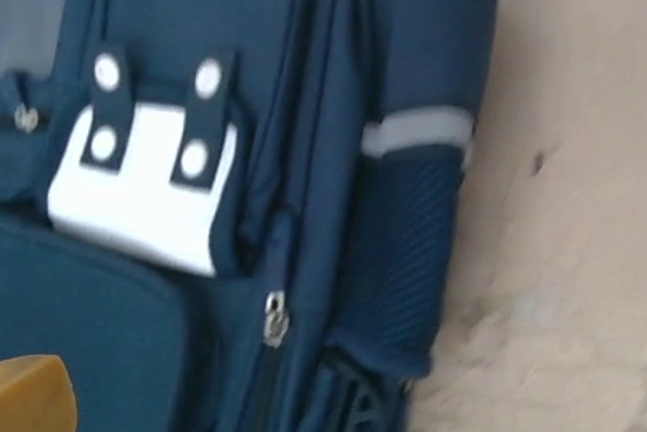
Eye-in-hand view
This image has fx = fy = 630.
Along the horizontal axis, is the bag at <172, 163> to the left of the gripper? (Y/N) Y
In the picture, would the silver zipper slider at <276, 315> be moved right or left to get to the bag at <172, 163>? left
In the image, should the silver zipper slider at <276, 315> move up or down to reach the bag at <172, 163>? up
